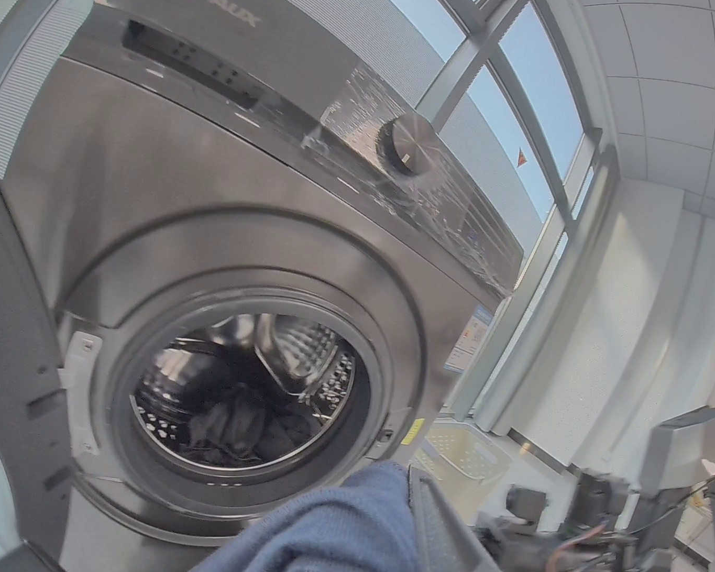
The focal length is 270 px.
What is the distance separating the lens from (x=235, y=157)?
0.189m

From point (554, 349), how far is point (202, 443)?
2.510 meters

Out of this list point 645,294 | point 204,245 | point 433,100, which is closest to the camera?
point 204,245

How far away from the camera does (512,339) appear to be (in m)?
1.957

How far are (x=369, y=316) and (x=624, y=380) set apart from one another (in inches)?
103.83

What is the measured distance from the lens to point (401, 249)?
0.281m

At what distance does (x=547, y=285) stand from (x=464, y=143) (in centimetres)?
143.7

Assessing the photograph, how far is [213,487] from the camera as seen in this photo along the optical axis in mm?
297

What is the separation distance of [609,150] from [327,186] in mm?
3011

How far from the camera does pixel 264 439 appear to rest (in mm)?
443

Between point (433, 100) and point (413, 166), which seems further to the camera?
point (433, 100)

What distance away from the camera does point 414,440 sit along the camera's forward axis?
1.342ft

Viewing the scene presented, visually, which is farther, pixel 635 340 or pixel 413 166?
pixel 635 340

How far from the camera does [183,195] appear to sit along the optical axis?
0.595 ft

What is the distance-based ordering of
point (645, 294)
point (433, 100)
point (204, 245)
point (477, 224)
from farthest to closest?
point (645, 294)
point (433, 100)
point (477, 224)
point (204, 245)

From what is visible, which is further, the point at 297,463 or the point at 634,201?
the point at 634,201

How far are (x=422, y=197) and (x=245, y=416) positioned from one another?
423 millimetres

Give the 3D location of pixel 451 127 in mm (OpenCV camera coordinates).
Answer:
(415, -765, 1156)

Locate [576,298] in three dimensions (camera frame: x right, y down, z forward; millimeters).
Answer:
(1902, 48, 1907)

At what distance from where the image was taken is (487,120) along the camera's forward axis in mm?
1261

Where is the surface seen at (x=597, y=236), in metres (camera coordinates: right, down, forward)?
(2.155, -0.541, 1.905)

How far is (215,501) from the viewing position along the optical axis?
0.891 ft

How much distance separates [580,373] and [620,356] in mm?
377
